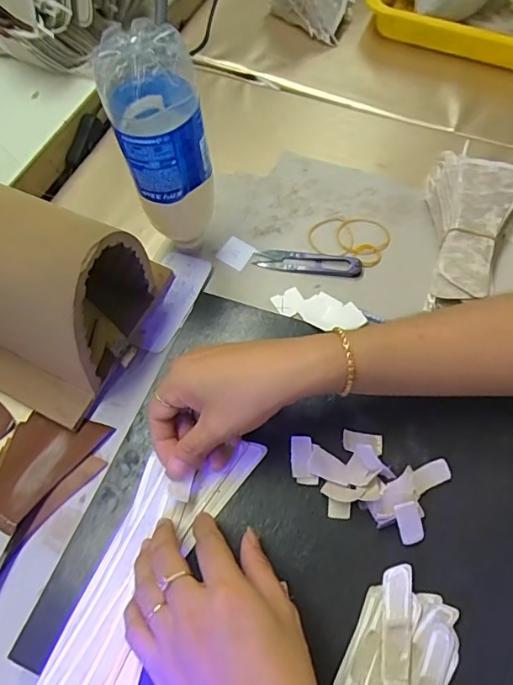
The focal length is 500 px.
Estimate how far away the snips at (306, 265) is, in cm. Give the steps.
Edges: (251, 258), (362, 268)
Physical size ≈ 10.7 cm
Size in pixels = √((362 - 251)² + (268 - 258)²) = 111 px
Distance from the camera = focal length × physical size / size in pixels = 500 × 10.7 / 111 = 48.2 cm
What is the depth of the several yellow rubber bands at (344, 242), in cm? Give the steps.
Edges: (312, 225), (385, 249)
Physical size ≈ 7.5 cm
Size in pixels = √((385 - 312)² + (249 - 225)²) = 77 px
Distance from the camera = focal length × physical size / size in pixels = 500 × 7.5 / 77 = 48.7 cm
